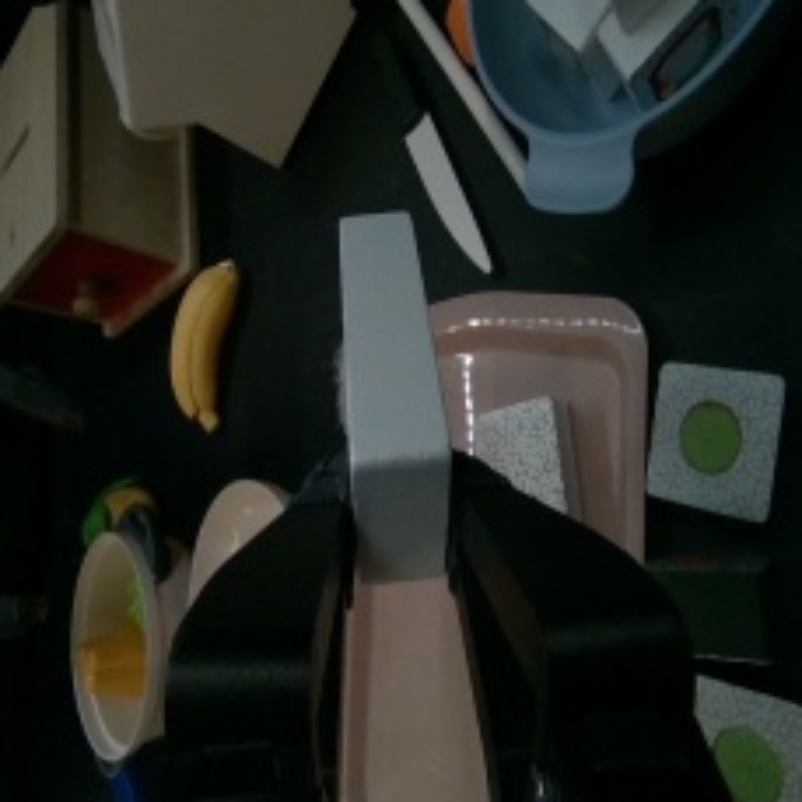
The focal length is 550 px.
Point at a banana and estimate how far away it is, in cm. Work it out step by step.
Position in the image: (208, 341)
Edge pixels: (174, 339), (219, 346)
Apparent size = sqrt((219 - 174)^2 + (346 - 339)^2) = 46 px
Actual size: about 3.2 cm
Depth = focal length * actual size / apparent size = 550 * 3.2 / 46 = 38.3 cm
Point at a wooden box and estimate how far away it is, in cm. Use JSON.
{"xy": [75, 173], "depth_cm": 37.9}
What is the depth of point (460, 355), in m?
0.276
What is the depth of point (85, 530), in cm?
48.5
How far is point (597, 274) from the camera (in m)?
0.234
